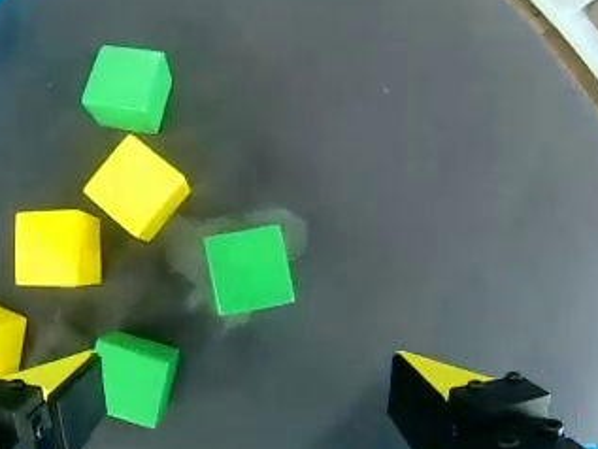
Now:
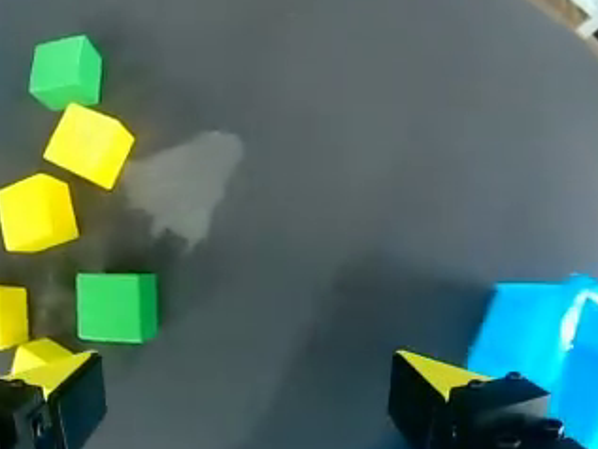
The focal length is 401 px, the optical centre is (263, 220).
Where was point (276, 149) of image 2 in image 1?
[342, 247]
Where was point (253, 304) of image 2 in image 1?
[276, 403]
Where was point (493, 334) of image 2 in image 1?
out of view
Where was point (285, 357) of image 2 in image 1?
out of view
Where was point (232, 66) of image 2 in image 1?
[317, 138]
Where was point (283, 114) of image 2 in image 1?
[359, 209]
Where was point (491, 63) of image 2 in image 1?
[566, 198]
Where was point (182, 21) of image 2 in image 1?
[271, 65]
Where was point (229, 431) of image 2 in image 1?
out of view
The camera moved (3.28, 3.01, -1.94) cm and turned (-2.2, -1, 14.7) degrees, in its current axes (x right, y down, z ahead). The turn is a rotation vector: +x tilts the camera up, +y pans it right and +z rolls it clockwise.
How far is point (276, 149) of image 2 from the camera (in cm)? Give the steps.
Same point in image 1: (342, 247)
Lens distortion: small
Without the rotation = (342, 247) rotated by (2.2, 1, -14.7) degrees = (351, 210)
Parallax in x = 351 - 276 = 75 px
Pixels from centre = 351 - 263 = 88 px
Depth = (focal length * move right - pixels from centre * move ahead) / parallax = (401 * 3.28 - 88 * (-1.94)) / 75 = (1315.28 - (-170.72)) / 75 = 1486 / 75 = 19.8 cm
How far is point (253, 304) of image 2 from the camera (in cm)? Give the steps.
Same point in image 1: (276, 403)
Lens distortion: too large to triangulate
Depth: about 18.5 cm
